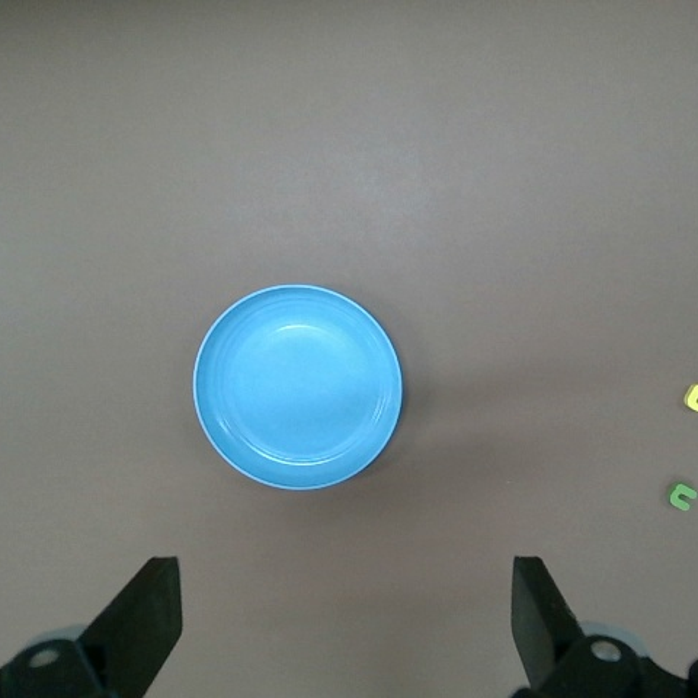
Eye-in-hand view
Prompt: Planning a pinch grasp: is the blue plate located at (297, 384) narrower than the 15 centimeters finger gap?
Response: No

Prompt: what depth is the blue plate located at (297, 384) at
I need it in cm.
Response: 55.1 centimeters

